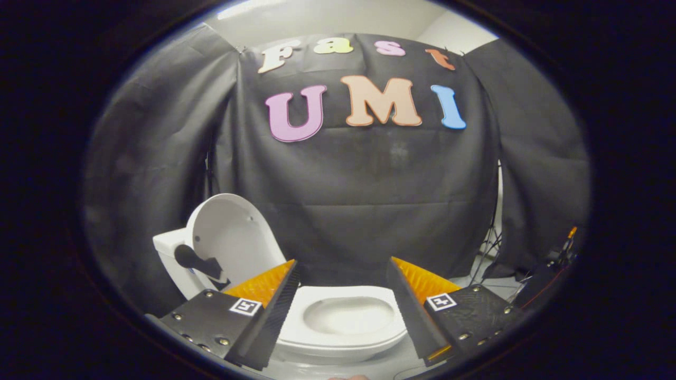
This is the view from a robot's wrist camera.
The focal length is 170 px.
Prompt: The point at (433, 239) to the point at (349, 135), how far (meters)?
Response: 0.681 m

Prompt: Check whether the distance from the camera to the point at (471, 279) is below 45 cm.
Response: no

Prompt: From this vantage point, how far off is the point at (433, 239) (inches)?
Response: 28.9 in

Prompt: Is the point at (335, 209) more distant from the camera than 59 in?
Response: no

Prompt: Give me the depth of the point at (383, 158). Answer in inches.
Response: 28.5 in

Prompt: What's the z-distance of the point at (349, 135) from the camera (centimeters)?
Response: 71.7 cm

